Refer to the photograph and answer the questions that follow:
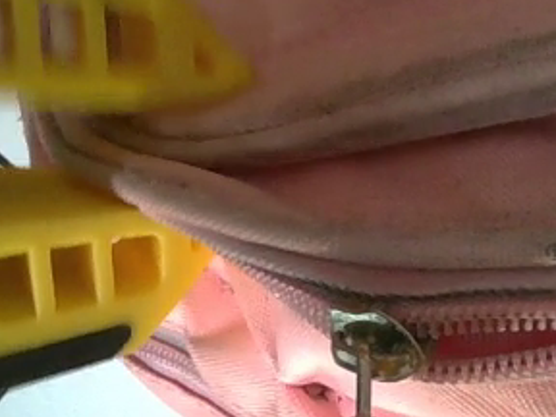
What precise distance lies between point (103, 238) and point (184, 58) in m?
0.03

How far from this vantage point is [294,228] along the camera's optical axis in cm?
10.6

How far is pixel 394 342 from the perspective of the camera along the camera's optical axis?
10.0 cm

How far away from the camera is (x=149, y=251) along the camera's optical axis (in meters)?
0.14

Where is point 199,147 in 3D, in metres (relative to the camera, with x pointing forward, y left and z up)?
(0.126, 0.012, 0.010)

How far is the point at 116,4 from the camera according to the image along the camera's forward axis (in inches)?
4.85

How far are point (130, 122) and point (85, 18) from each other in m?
0.02

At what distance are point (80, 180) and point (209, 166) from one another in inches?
0.87

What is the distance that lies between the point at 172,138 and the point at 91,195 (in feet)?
0.05

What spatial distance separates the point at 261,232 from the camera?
10.8 centimetres

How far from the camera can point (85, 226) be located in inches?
4.82

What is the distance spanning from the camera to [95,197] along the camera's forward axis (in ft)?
0.42

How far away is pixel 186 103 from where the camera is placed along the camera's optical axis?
0.13 meters

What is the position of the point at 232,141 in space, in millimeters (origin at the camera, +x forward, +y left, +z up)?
(124, 7, 11)

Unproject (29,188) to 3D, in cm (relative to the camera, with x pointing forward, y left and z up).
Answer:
(12.5, 3.9, 0.3)

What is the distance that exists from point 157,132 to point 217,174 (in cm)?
1.6

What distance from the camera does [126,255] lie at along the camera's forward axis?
0.13m

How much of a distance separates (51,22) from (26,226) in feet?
0.10
